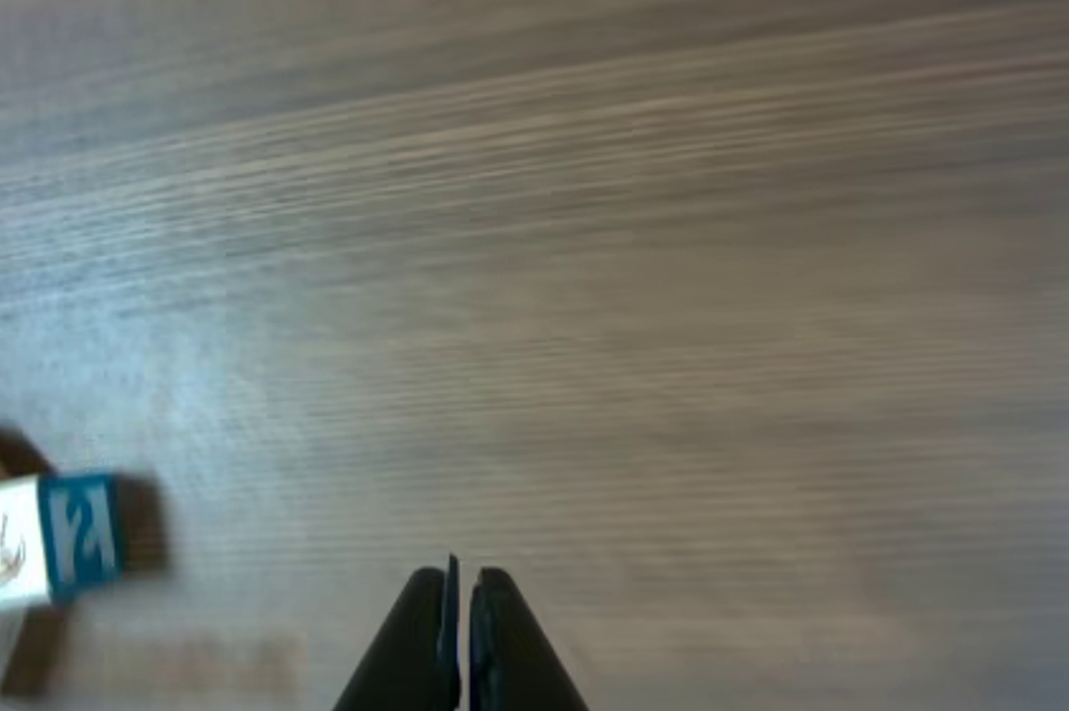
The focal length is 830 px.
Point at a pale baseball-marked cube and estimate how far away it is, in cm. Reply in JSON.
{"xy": [31, 547], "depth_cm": 20.0}
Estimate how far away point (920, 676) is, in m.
0.182
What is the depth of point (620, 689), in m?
0.195
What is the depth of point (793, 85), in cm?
20.4
